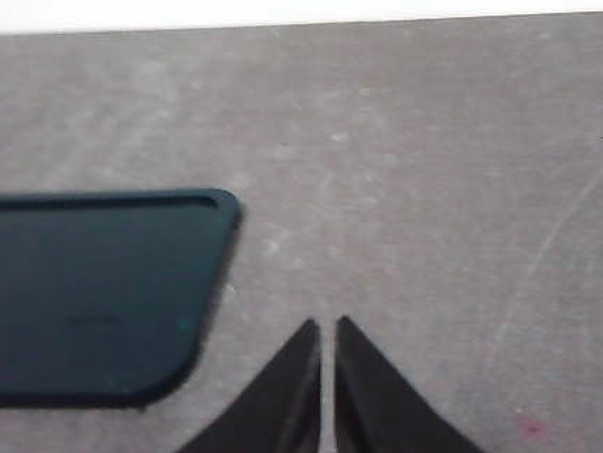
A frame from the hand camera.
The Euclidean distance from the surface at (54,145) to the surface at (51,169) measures 39 mm.
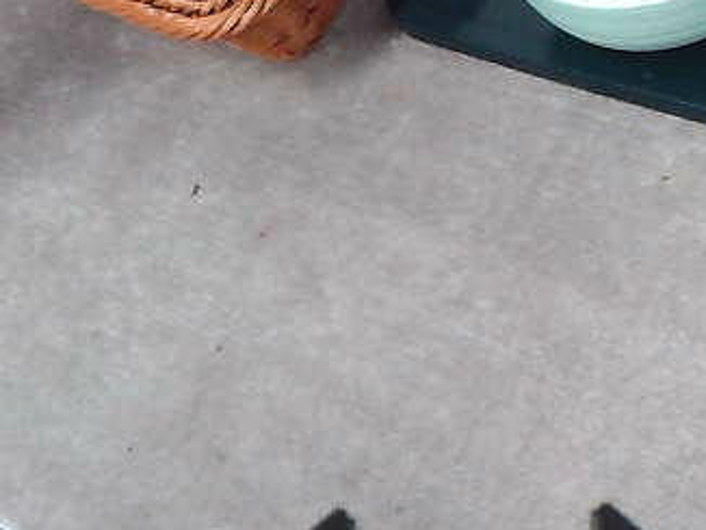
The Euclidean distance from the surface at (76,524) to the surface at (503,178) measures 208 mm.
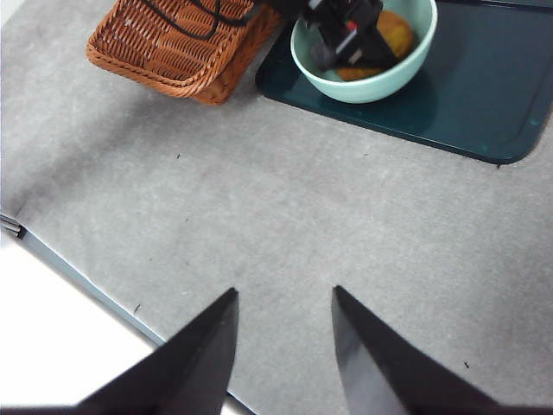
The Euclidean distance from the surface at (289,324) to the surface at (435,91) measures 237 mm.
